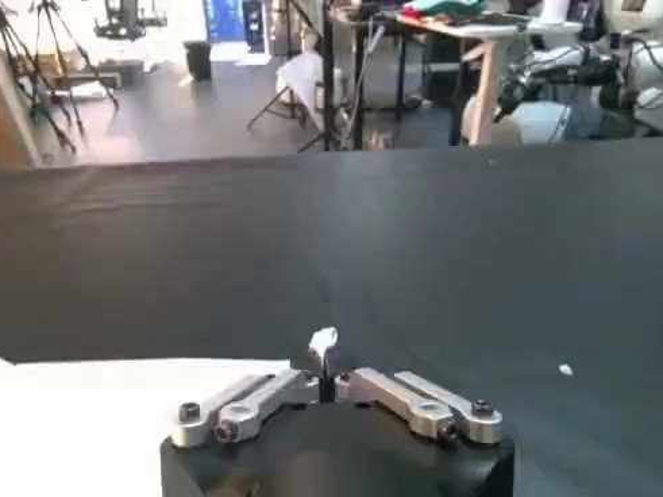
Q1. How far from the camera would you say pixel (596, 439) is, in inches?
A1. 8.0 in or so.

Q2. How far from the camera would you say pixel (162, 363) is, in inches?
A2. 9.2 in or so.

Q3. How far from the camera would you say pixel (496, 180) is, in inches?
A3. 17.4 in or so.

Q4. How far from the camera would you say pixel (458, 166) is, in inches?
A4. 18.6 in or so.

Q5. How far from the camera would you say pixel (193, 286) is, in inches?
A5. 11.5 in or so.

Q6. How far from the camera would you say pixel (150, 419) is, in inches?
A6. 8.0 in or so.

